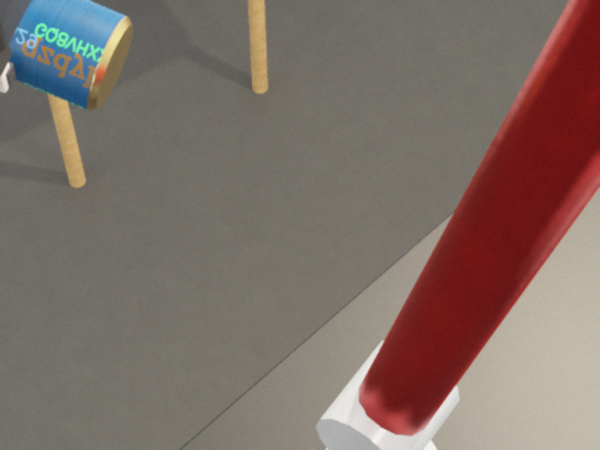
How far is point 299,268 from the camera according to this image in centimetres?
219.7

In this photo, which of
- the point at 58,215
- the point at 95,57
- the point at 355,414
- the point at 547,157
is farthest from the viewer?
the point at 58,215

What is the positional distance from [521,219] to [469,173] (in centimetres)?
169.9

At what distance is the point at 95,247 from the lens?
2.222m

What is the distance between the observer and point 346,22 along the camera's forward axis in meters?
2.512

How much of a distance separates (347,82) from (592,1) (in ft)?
6.350

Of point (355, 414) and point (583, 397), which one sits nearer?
point (355, 414)

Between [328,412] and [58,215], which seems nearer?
[328,412]

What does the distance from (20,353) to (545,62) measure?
1675mm

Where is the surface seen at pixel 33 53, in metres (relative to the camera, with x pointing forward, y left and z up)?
(0.828, 0.168, 0.108)

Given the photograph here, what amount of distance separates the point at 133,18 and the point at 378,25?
1.536ft

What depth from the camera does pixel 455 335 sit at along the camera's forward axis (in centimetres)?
74.0

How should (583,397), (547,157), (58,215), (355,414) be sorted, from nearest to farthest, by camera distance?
(547,157) → (355,414) → (583,397) → (58,215)

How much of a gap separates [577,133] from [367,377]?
0.358 m

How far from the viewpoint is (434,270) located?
0.714 metres

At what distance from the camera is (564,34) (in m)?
0.526

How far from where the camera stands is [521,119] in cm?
57.8

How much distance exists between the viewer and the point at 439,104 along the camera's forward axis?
7.864 ft

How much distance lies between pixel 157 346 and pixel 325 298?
0.286 meters

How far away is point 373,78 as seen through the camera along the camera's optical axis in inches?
95.80

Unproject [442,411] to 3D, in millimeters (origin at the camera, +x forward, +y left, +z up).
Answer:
(916, -99, -129)

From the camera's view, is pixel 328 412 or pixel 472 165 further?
pixel 472 165

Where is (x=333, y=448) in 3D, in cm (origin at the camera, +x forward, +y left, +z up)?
(93.3, -2.4, -15.8)
